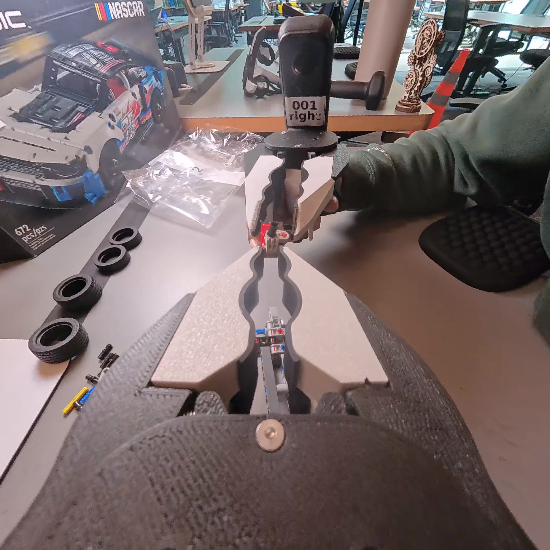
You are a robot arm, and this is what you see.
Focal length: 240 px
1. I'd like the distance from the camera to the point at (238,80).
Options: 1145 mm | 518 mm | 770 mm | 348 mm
770 mm
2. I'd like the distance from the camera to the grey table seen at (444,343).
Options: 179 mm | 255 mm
255 mm
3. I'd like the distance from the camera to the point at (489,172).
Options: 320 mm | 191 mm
320 mm
